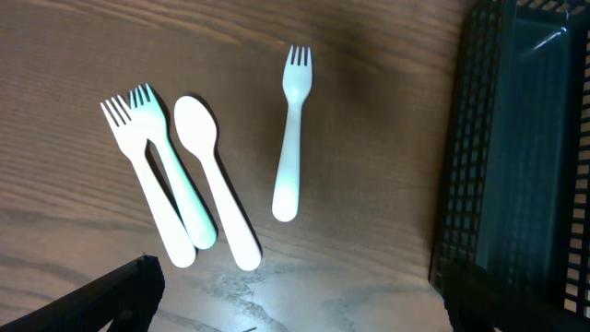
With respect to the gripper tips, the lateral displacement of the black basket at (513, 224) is 7.5 inches to the right.
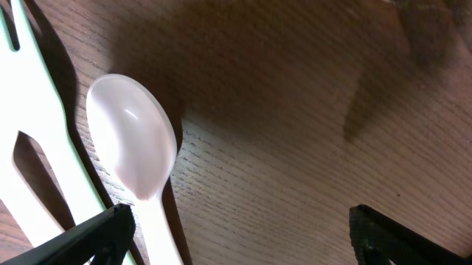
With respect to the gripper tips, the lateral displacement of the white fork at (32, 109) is 3.0 inches to the left.
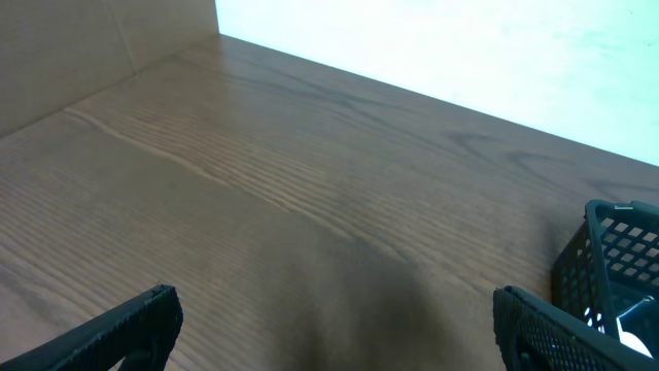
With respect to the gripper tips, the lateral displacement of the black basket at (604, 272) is 8.5 inches to the right.
